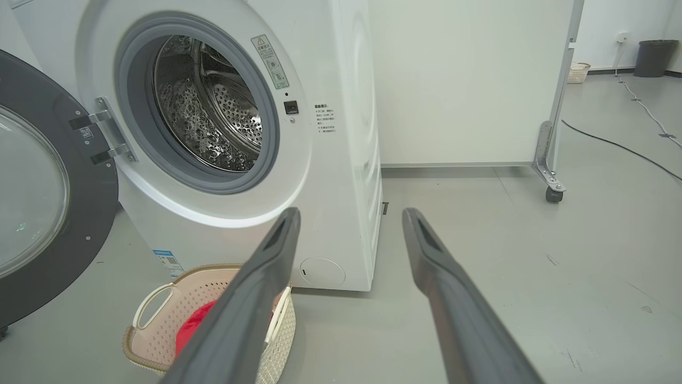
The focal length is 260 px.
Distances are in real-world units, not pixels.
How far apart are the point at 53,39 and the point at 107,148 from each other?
0.21 meters

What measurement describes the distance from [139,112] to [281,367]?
0.60 metres

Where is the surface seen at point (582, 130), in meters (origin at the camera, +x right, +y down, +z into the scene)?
(1.367, -0.435, 1.389)

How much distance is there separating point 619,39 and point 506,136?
9.392 feet

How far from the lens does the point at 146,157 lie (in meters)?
0.57

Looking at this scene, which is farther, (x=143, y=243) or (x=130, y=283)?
(x=143, y=243)

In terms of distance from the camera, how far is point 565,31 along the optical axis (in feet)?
2.48

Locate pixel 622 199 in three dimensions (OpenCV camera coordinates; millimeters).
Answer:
(983, -31, 840)

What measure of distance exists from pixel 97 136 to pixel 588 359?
1.06 m

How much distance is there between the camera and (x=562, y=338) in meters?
0.51

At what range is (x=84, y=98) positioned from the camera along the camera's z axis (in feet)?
1.66

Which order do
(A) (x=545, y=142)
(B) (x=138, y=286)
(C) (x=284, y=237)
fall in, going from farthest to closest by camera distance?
(A) (x=545, y=142) → (B) (x=138, y=286) → (C) (x=284, y=237)

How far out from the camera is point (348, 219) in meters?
0.53

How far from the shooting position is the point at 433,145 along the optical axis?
3.376ft

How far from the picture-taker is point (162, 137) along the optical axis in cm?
59.4

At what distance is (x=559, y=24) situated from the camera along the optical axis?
0.75 meters

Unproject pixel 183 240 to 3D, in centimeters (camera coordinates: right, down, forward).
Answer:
(-40.0, 8.2, 67.0)

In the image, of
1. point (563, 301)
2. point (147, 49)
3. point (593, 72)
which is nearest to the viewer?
point (147, 49)

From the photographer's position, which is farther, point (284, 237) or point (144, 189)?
point (144, 189)

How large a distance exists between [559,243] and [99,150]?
116.4 centimetres

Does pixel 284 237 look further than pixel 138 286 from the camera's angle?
No

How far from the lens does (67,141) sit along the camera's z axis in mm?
463

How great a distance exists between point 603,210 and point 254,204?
1.08m
